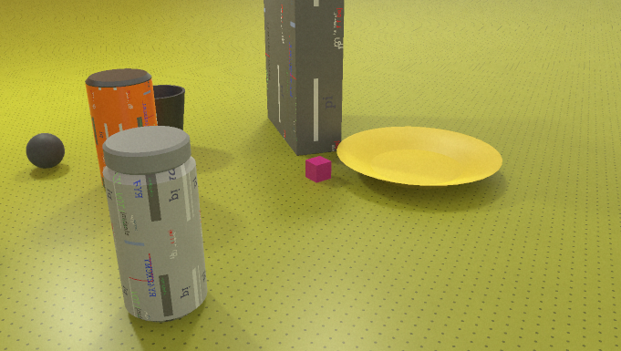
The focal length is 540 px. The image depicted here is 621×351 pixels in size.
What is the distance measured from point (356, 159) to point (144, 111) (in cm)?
24.2

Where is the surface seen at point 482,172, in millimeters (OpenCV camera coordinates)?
(183, -3, 579)

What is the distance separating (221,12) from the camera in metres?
2.01

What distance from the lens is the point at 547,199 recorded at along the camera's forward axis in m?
0.56

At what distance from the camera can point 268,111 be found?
79.9cm

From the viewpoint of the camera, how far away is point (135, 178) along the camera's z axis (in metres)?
0.33

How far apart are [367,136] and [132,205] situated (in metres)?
0.40

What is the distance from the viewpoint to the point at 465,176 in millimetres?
590

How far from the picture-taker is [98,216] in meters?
0.52

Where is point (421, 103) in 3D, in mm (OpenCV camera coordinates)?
(180, -117, 876)

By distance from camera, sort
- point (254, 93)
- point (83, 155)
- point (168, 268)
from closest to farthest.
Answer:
point (168, 268)
point (83, 155)
point (254, 93)

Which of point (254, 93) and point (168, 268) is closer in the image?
point (168, 268)

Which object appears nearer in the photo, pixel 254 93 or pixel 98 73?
pixel 98 73

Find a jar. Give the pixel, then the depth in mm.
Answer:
[156, 221], 340 mm

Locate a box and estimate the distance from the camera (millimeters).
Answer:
(305,59), 621 millimeters

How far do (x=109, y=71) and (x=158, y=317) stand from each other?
0.989 ft

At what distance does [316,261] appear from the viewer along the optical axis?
45.0 centimetres

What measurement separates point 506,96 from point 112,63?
0.82m

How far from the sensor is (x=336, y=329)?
0.37 meters

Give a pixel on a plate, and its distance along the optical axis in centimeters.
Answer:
(419,157), 65.1 centimeters
